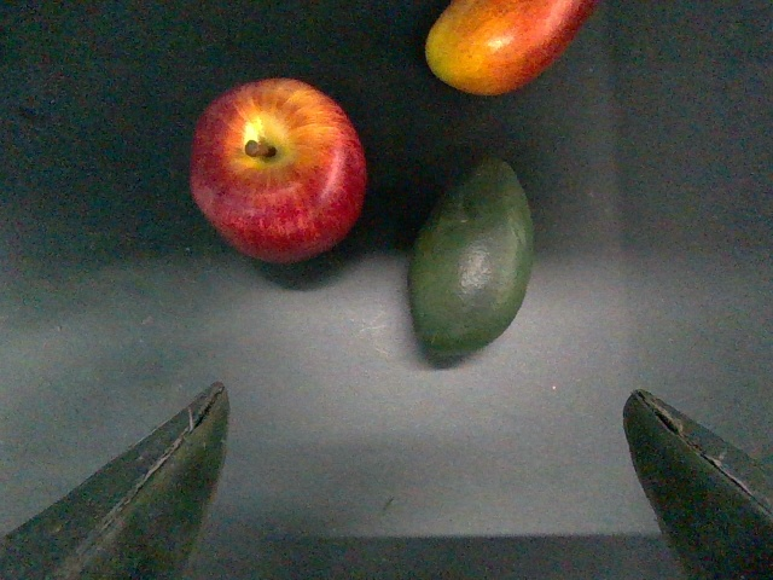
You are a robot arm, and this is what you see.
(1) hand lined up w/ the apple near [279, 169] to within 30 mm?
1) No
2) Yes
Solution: 1
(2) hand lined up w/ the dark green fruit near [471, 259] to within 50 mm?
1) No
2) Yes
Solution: 2
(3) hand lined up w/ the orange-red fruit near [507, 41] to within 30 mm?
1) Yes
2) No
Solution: 2
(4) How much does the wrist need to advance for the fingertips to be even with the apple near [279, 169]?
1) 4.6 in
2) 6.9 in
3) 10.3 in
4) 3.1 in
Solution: 1
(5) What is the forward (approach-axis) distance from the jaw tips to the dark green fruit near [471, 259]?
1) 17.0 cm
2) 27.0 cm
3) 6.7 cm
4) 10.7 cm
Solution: 4
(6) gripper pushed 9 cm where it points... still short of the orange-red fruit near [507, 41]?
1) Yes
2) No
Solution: 1
